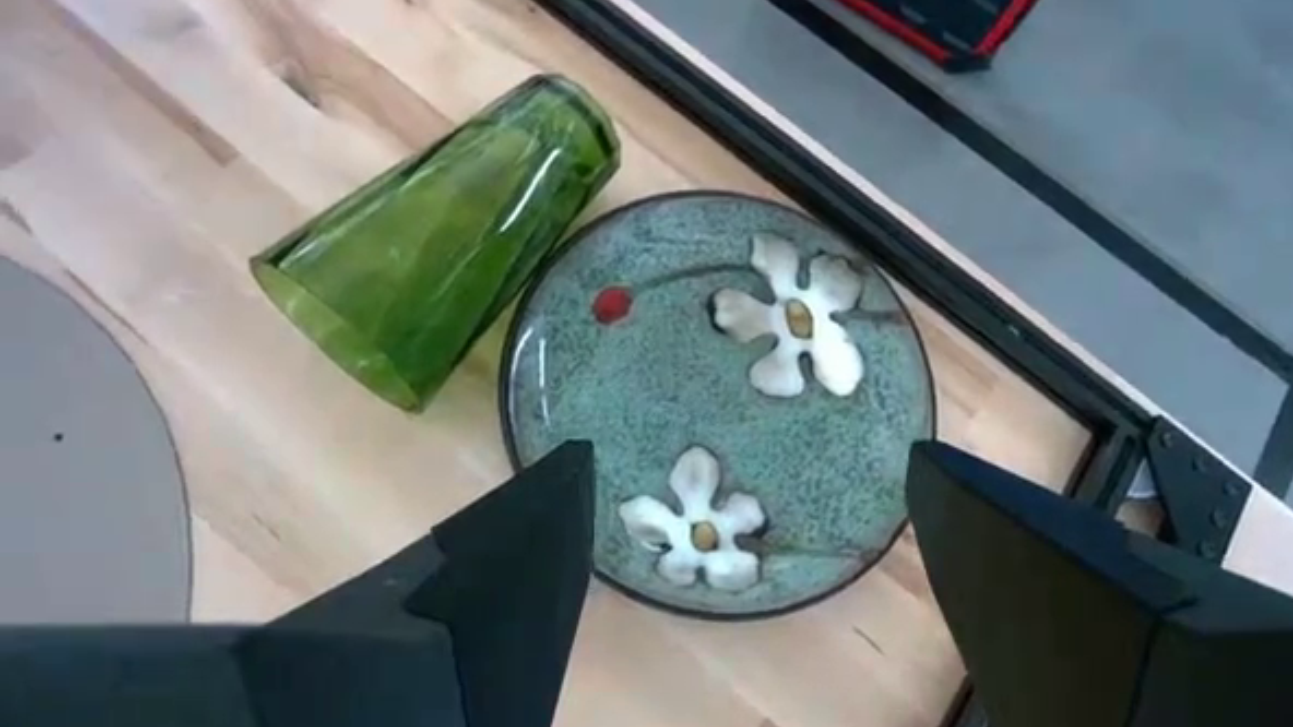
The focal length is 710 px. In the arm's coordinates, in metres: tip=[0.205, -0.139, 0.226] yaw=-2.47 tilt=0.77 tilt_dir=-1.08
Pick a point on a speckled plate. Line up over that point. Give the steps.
Speckled plate: at (623, 380)
Where the gripper would land: (635, 584)
Error right in the picture ≈ -0.009 m
Error up in the picture ≈ 0.096 m
Picture right, in the arm's axes = (cos(yaw), sin(yaw)) = (cos(-2.47), sin(-2.47)) = (-0.783, -0.622)
Picture up, in the arm's axes = (-sin(yaw), cos(yaw)) = (0.622, -0.783)
Move = error right × picture right + error up × picture up = -0.009 × (-0.783, -0.622) + 0.096 × (0.622, -0.783) = (0.067, -0.070) m
Target = tip + move = (0.205, -0.139) + (0.067, -0.070) = (0.272, -0.209) m
Length of the move = √(0.067² + (-0.070)²) = 0.097 m
Lined up already (within 0.02 m)? 0.097 ≥ 0.02, so no
